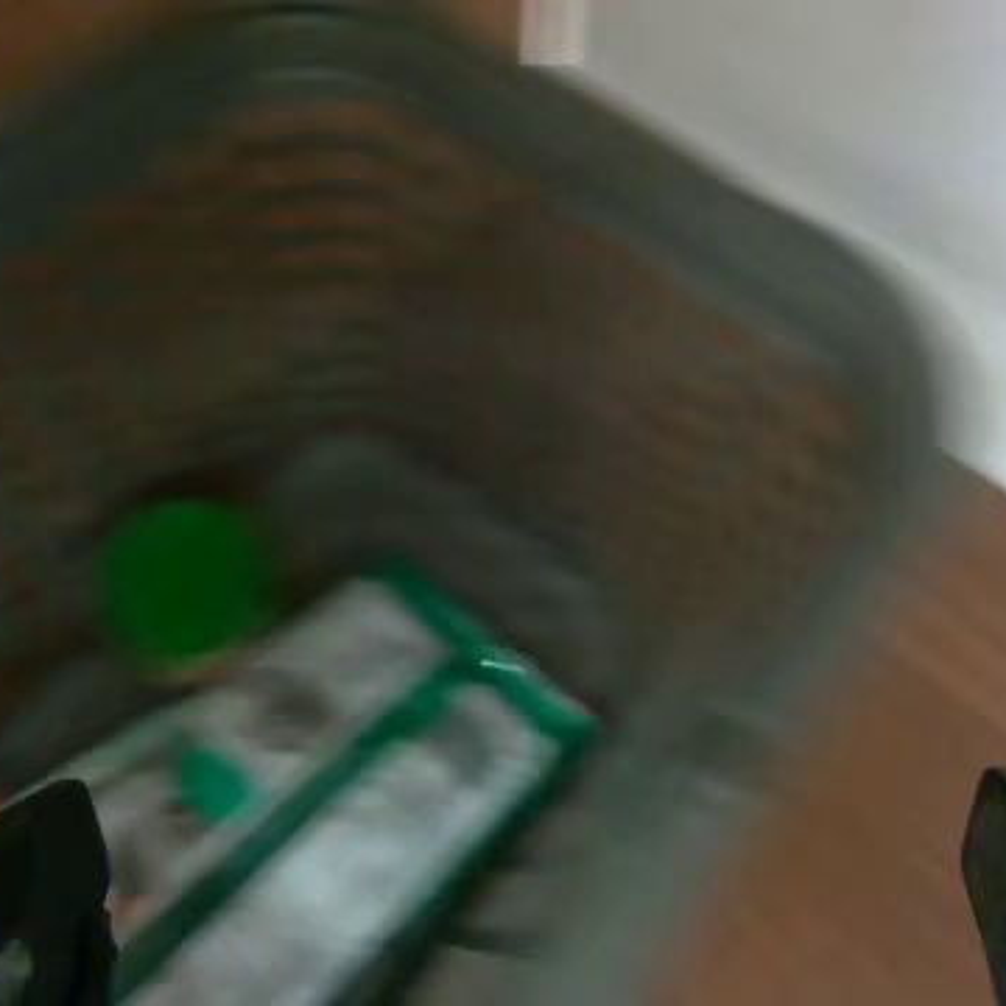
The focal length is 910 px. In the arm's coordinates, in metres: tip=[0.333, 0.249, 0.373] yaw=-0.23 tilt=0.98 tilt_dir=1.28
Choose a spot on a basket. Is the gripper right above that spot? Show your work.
Basket: at (311, 278)
Where the gripper would land: (459, 971)
Offset right in the image ≈ -0.081 m
Offset up in the image ≈ 0.262 m
Image right, in the arm's axes = (cos(yaw), sin(yaw)) = (cos(-0.23), sin(-0.23)) = (0.974, -0.228)
Image up, in the arm's axes = (-sin(yaw), cos(yaw)) = (0.228, 0.974)
Move = offset right · image right + offset up · image up = -0.081 · (0.974, -0.228) + 0.262 · (0.228, 0.974) = (-0.019, 0.274) m
Target = tip + move = (0.333, 0.249) + (-0.019, 0.274) = (0.314, 0.523) m
Length of the move = √((-0.019)² + 0.274²) = 0.275 m
Lined up (within 0.02 m)? 0.275 ≥ 0.02, so no
